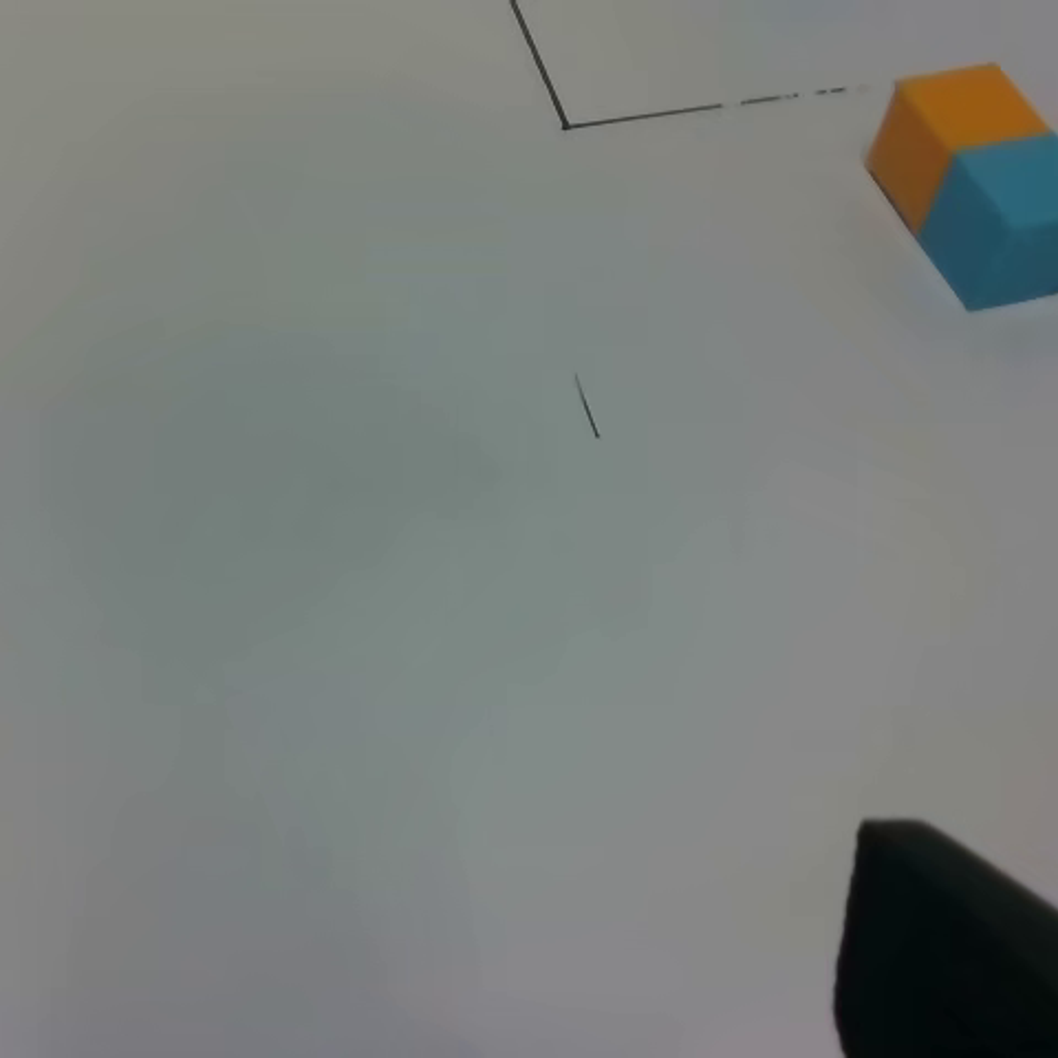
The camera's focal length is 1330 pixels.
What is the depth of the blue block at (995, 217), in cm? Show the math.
Actual span ≈ 5.1 cm
Edges: (995, 146), (995, 305)
Apparent span = 305 − 146 = 159 px
Distance = focal length × actual span / apparent span = 1330 × 5.1 / 159 = 42.7 cm
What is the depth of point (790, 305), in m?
0.455
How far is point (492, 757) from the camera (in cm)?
35.3
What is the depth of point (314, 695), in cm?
36.5
